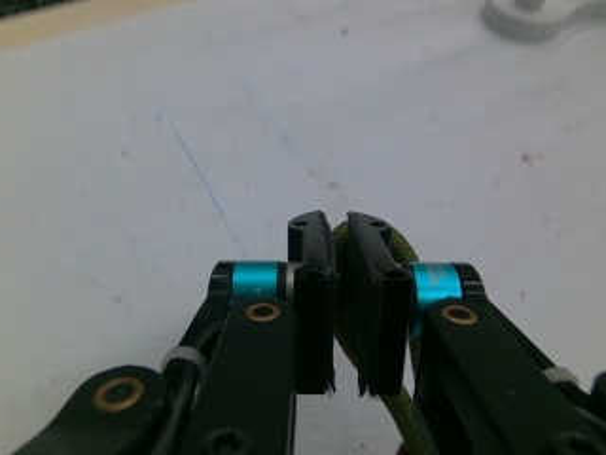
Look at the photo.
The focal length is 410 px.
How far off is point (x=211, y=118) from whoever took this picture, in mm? 252 millimeters
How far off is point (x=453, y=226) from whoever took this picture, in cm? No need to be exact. 21 centimeters
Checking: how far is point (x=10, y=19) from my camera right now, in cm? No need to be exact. 32 centimeters
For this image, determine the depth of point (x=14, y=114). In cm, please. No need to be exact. 25 centimeters
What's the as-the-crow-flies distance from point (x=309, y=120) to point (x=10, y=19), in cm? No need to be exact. 26 centimeters
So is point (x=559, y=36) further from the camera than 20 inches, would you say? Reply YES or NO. NO
